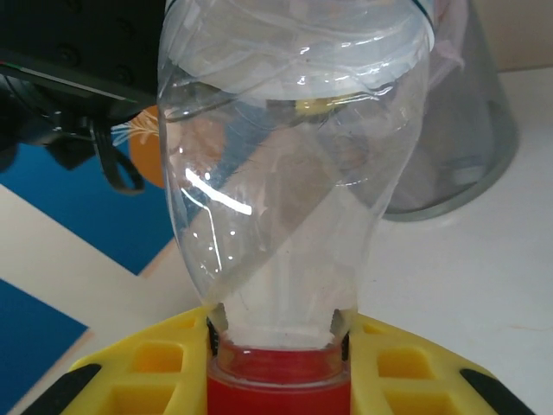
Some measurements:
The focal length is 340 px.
Input: is the spot at pixel (136, 15) further away than 15 centimetres from cam
Yes or no?
Output: no
Input: So how far away from us is the spot at pixel (460, 240) in this picture (centimetres)? Round it. Leave out the unit.
Output: 36
Input: The spot at pixel (509, 266) vs the spot at pixel (397, 387): is the first one nearer the camera? Yes or no?
Output: no
